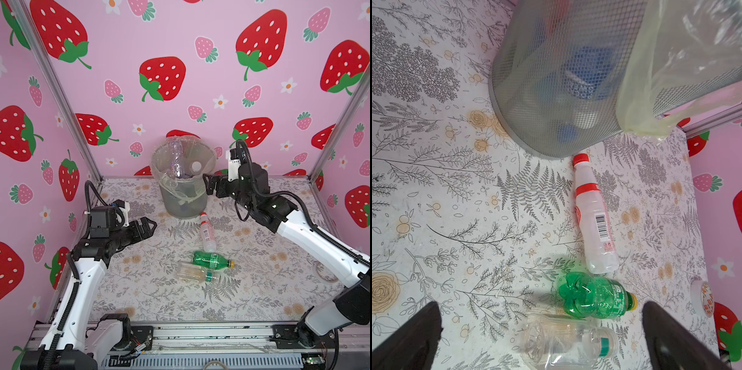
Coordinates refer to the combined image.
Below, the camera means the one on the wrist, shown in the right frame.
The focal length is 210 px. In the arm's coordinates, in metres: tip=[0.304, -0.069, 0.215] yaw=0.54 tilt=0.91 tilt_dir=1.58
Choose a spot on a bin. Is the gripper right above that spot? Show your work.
Bin: pixel (544, 80)
Going straight down, the gripper lands at: (452, 279)
Offset right in the image: about 0.055 m
Offset up in the image: about 0.210 m
Image right, in the arm's axes = (cos(yaw), sin(yaw)) = (cos(0.54), sin(0.54)) = (0.858, 0.514)
Image up, in the arm's axes = (-sin(yaw), cos(yaw)) = (-0.514, 0.858)
Move = offset right * image right + offset up * image up = 0.055 * (0.858, 0.514) + 0.210 * (-0.514, 0.858) = (-0.061, 0.208) m
Target = tip + move = (0.304, -0.069) + (-0.061, 0.208) = (0.243, 0.139) m
Length of the move = sqrt((-0.061)^2 + 0.208^2) = 0.217 m
Lined up (within 0.02 m)? 0.217 >= 0.02, so no
